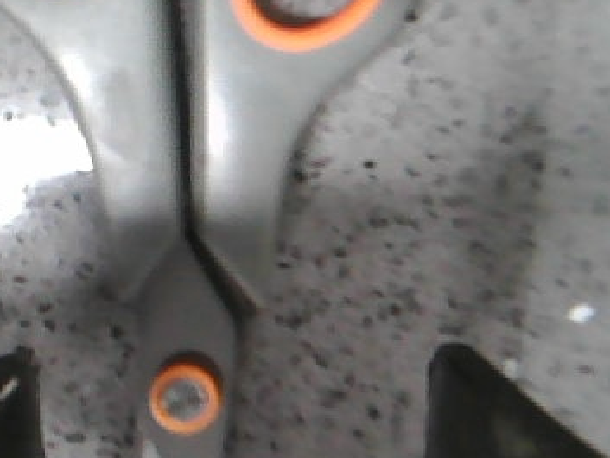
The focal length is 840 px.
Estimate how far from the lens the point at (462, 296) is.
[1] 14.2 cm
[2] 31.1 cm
[1] 14.2 cm
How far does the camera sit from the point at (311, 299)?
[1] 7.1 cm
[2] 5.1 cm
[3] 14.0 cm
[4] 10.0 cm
[3] 14.0 cm
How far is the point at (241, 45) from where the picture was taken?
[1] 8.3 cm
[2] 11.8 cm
[2] 11.8 cm
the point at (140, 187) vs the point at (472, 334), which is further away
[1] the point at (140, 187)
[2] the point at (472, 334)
[2] the point at (472, 334)
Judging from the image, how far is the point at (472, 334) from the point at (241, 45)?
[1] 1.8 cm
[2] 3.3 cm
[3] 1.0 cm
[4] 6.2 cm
[4] 6.2 cm
